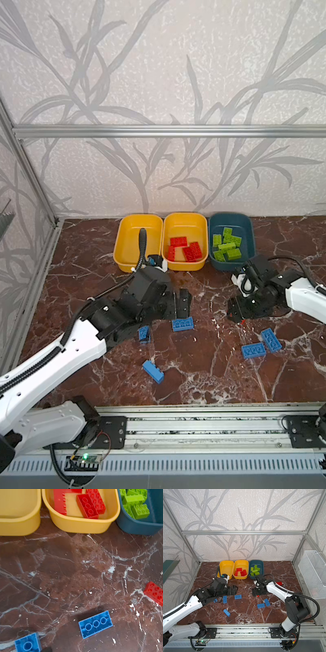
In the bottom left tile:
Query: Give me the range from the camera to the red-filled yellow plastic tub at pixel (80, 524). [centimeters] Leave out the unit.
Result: 30.1
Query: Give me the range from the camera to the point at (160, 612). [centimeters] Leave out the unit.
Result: 30.3
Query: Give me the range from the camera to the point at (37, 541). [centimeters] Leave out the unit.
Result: 33.3
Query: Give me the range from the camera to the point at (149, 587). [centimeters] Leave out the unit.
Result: 30.3
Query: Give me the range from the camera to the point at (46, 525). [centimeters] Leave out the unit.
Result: 34.8
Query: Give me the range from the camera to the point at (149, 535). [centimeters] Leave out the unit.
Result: 36.3
